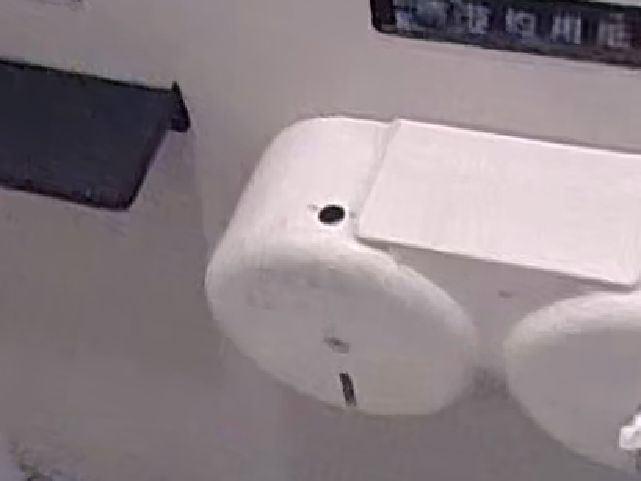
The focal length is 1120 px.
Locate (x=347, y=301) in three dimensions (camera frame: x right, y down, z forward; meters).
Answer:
(0.016, 0.035, 0.646)

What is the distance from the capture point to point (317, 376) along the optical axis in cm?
71.8

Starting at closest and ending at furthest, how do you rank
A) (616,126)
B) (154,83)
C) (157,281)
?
(616,126) → (154,83) → (157,281)

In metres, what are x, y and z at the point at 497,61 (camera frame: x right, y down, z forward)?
(0.096, -0.096, 0.604)

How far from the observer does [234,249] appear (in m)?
0.645

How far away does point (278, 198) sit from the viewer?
65.2 cm

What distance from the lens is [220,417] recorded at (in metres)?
0.990

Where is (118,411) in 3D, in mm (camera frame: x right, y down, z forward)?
(-176, 150, 987)

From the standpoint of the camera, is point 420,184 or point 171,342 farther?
point 171,342

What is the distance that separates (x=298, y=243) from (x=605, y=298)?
17.1 cm

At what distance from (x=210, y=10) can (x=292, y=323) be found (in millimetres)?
188

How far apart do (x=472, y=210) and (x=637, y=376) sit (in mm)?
132

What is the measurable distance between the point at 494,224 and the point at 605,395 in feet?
0.419

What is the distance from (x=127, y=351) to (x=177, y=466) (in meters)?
0.126

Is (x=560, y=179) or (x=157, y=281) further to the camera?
(x=157, y=281)

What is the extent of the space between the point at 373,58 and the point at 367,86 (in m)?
0.022

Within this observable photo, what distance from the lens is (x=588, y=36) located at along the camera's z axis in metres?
0.566

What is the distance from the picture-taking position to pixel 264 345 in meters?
0.701

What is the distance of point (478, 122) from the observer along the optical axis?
2.110ft

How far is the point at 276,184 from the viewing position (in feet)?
2.164

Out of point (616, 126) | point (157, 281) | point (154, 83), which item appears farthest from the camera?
point (157, 281)

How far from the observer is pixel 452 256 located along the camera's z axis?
598mm

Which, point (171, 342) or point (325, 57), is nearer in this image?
point (325, 57)
